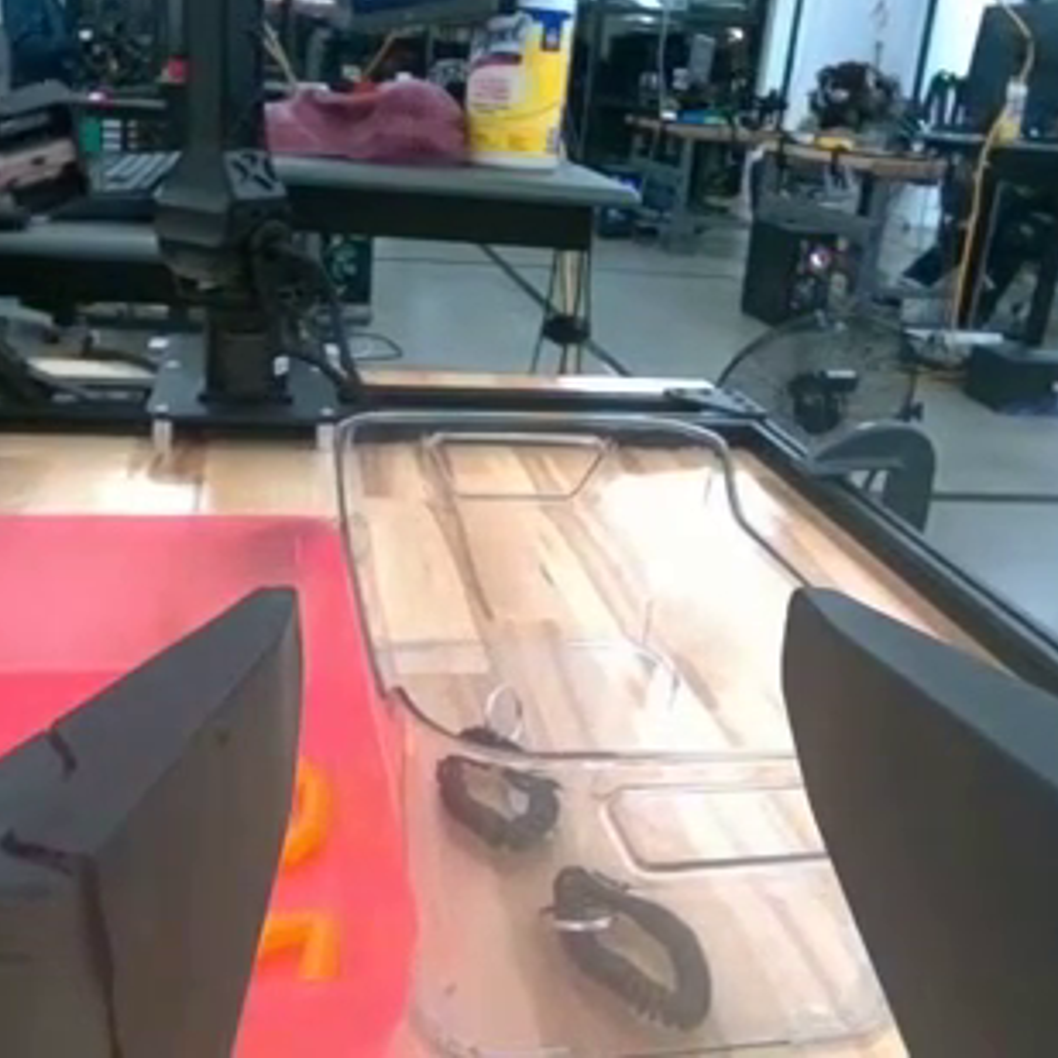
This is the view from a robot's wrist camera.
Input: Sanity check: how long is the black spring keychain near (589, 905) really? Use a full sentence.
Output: The maximum extent of the black spring keychain near (589, 905) is roughly 2.3 inches.
